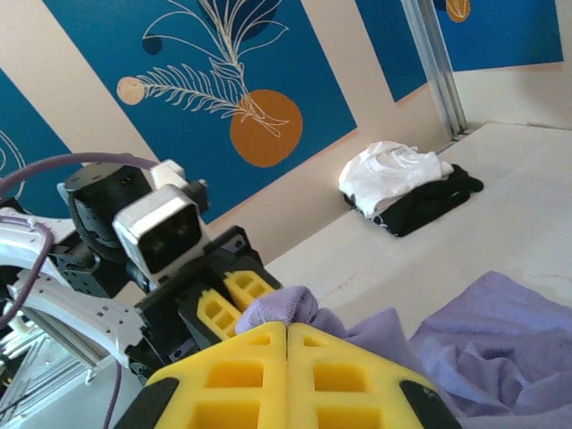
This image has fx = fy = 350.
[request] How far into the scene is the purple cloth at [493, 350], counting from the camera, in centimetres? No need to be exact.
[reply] ~35 centimetres.
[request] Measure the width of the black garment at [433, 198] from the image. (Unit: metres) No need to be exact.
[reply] ~0.06 metres.
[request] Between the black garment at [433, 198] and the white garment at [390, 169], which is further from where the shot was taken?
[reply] The white garment.
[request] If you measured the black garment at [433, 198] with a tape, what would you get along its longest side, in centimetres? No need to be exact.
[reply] ~18 centimetres.
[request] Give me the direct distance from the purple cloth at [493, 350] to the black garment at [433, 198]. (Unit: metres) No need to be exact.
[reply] ~0.31 metres.
